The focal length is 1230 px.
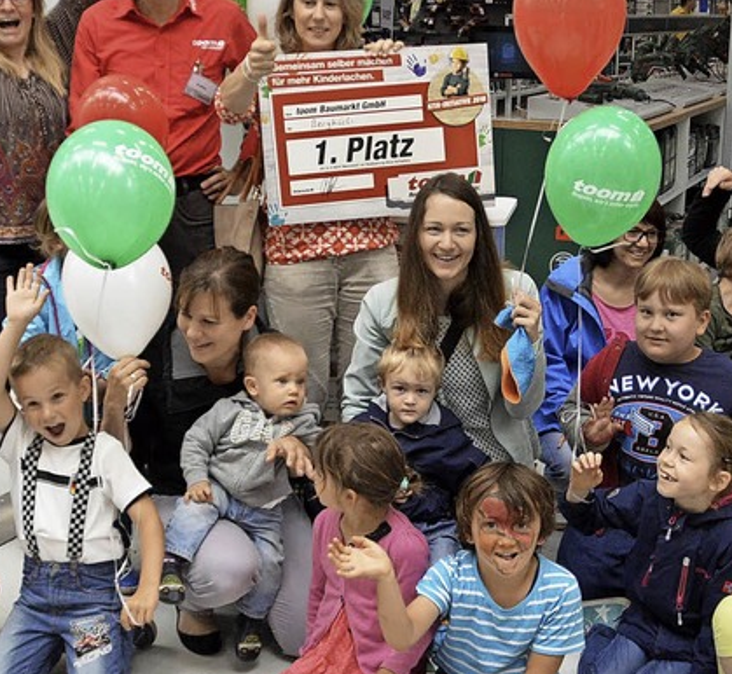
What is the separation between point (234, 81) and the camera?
320cm

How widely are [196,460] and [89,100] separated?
0.91 m

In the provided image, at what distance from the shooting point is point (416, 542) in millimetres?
2595

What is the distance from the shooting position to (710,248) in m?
4.05

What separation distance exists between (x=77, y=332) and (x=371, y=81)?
1.04m

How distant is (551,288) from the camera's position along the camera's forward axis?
350 cm

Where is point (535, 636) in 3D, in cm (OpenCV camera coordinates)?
(33, 59, 241)

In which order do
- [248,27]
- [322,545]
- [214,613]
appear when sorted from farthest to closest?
1. [248,27]
2. [214,613]
3. [322,545]

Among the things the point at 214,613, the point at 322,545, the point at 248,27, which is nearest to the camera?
the point at 322,545

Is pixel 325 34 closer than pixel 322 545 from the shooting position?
No

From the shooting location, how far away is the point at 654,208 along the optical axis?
11.6 feet

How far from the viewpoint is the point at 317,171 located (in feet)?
11.1

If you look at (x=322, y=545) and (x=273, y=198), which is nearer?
(x=322, y=545)

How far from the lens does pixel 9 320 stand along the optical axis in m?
2.73

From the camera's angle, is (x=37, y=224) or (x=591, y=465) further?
(x=37, y=224)

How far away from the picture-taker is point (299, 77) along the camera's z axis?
330 centimetres

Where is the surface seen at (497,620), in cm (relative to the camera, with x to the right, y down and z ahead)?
(26, 56, 241)

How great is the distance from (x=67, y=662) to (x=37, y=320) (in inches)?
34.8

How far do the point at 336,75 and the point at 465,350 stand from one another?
89cm

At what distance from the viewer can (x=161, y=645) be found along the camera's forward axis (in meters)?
3.02

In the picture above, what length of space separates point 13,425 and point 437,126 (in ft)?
4.66

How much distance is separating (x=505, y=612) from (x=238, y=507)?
2.62ft

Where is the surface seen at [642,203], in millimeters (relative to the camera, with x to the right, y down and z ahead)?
(656, -318, 2876)
